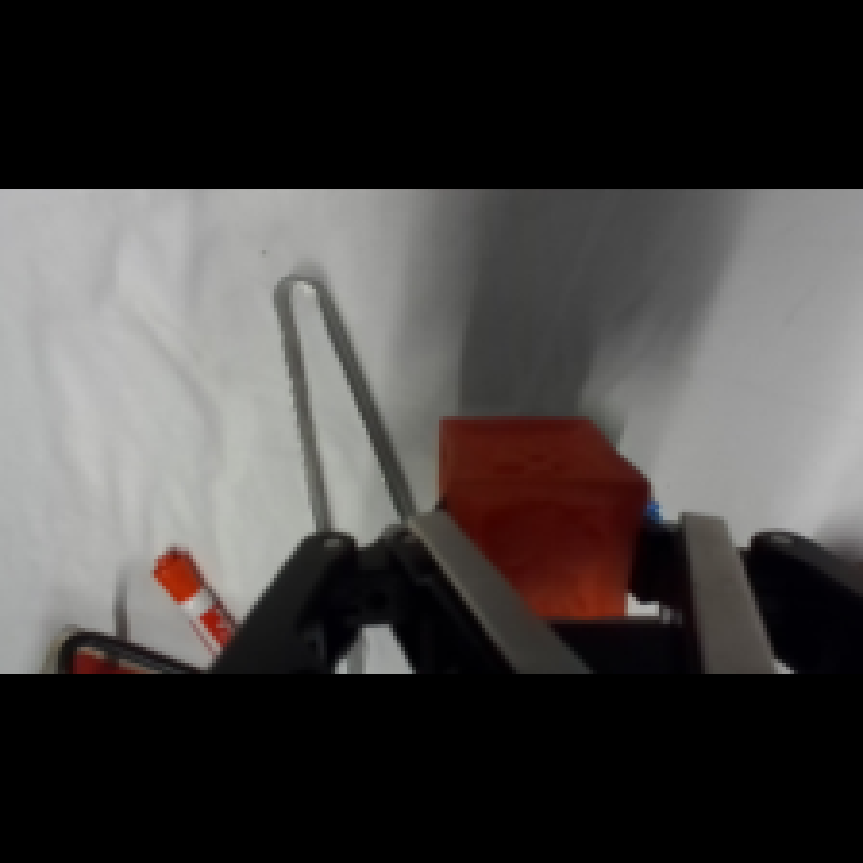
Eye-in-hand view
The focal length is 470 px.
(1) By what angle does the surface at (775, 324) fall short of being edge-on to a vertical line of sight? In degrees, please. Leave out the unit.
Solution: 90
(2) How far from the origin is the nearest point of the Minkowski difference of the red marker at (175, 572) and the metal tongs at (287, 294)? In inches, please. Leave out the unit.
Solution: 3
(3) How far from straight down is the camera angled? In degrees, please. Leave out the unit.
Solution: 17
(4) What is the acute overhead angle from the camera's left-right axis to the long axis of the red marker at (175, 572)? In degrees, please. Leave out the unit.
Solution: 63
